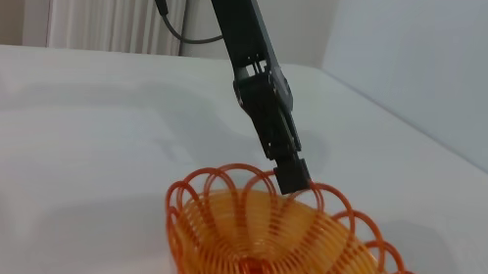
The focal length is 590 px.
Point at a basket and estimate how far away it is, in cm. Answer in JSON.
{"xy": [257, 253], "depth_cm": 36.6}
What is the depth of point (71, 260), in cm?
35.0
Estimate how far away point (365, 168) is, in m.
0.55
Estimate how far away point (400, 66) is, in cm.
71.0
